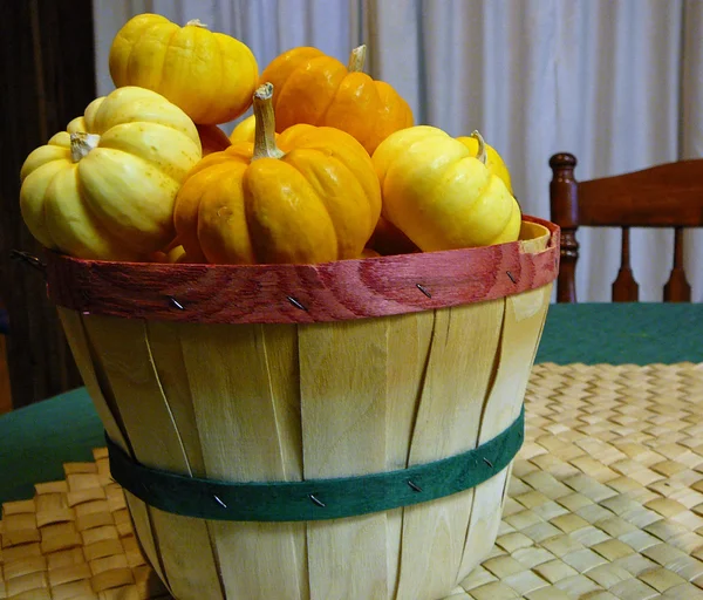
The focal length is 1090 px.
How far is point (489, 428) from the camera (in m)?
0.535
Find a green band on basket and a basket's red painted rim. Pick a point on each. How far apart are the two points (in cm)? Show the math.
Green band on basket: pixel (316, 491), depth ≈ 49.1 cm
Basket's red painted rim: pixel (300, 286), depth ≈ 45.6 cm
Difference in the image plane ≈ 9.2 cm
Depth difference = 49.1 - 45.6 = 3.5 cm
Total distance = √(difference in the image plane² + depth difference²) = √(9.2² + 3.5²) = 9.8 cm
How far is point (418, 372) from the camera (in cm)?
48.6
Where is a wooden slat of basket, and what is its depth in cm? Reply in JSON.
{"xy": [505, 408], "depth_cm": 54.4}
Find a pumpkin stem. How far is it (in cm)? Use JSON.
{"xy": [265, 124], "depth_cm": 50.3}
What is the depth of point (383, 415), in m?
0.487
